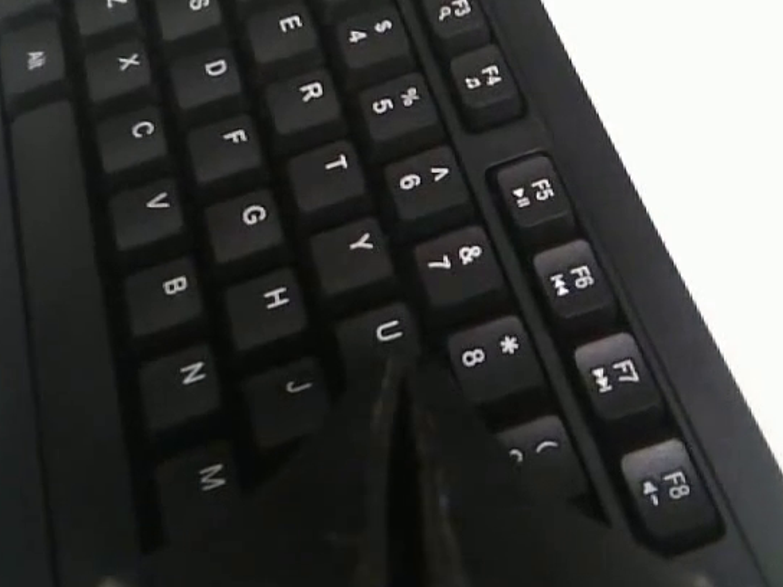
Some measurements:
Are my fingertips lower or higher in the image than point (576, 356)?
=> lower
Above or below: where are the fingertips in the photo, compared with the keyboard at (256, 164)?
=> below
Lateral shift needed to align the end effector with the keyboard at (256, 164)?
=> left by 2.9cm
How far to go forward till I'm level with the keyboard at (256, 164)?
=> 4.5cm
